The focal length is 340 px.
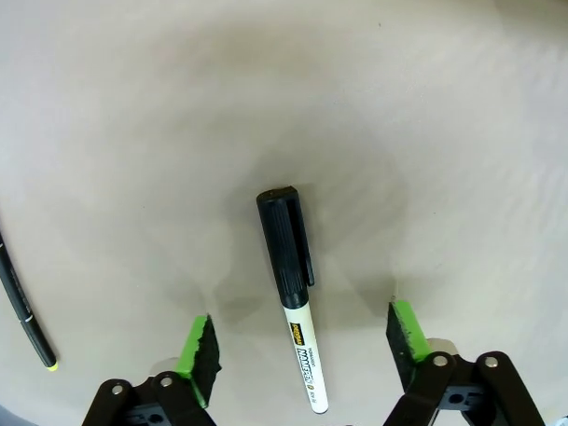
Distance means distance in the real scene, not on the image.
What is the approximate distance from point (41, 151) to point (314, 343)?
160 millimetres

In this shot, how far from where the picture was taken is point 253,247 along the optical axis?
14.1 centimetres

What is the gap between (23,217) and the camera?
0.141 m

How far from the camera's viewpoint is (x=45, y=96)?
117 mm

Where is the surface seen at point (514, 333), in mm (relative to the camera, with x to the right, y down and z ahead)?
(138, 71, 159)

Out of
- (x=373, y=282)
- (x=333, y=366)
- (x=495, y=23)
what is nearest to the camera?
(x=495, y=23)

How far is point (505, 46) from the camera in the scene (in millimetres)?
103

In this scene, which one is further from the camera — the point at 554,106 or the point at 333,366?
the point at 333,366

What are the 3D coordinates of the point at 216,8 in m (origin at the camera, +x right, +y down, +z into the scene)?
(-0.024, -0.074, 0.105)

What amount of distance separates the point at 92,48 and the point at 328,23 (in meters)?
0.093

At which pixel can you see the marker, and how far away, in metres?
(293, 296), 0.138 metres

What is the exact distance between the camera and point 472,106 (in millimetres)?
114

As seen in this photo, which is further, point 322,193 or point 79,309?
point 79,309

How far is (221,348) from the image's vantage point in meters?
0.166

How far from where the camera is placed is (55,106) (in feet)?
0.391

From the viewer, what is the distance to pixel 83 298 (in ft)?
0.521

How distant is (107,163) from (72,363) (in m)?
0.153

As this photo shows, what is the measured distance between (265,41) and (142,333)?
0.156 meters
